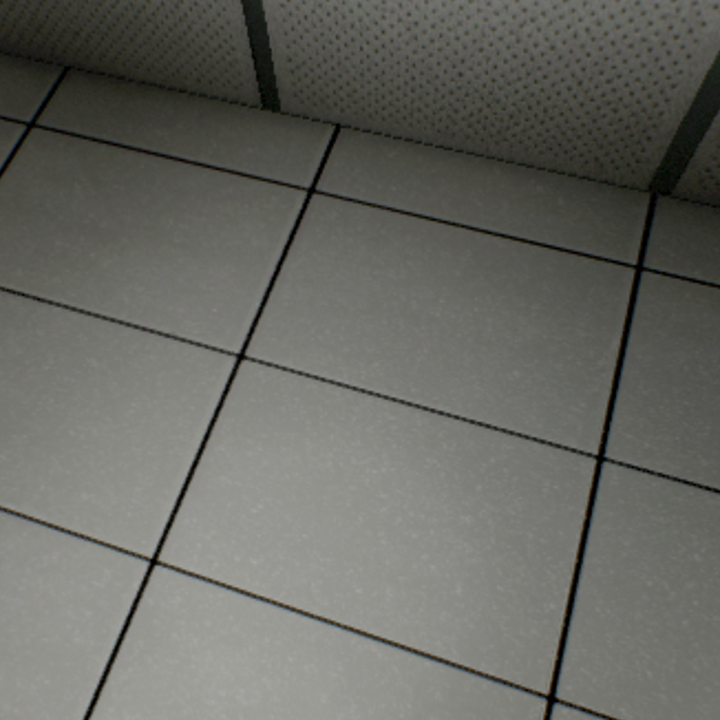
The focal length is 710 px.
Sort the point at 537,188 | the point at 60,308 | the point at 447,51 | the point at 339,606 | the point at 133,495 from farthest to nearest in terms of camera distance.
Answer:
the point at 537,188, the point at 60,308, the point at 447,51, the point at 133,495, the point at 339,606

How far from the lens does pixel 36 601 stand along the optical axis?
1.39m

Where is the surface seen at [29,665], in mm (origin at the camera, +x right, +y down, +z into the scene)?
(-647, 600, 1332)

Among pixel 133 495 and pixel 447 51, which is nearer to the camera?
pixel 133 495

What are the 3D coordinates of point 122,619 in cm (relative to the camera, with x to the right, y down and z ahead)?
(-47, 52, 137)

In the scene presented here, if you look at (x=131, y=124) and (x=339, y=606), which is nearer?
(x=339, y=606)

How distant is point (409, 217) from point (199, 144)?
23.7 inches

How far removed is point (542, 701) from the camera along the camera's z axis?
1288 millimetres

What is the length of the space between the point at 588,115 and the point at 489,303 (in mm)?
463

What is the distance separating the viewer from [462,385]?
5.15ft

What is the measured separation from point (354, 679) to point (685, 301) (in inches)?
43.5

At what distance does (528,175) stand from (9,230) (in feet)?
4.34

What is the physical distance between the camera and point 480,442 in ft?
4.95

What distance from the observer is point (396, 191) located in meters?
1.81

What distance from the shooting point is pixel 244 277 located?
1.71 m

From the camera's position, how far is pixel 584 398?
60.9 inches

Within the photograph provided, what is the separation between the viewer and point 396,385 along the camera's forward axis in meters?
1.57

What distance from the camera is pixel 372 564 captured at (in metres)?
1.40

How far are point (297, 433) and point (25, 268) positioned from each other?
820 millimetres

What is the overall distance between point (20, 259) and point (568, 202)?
136 cm

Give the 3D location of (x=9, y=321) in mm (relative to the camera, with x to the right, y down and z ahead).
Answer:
(-841, -89, 1673)

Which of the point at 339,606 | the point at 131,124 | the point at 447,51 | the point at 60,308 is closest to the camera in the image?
the point at 339,606

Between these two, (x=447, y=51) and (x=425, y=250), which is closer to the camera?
(x=447, y=51)
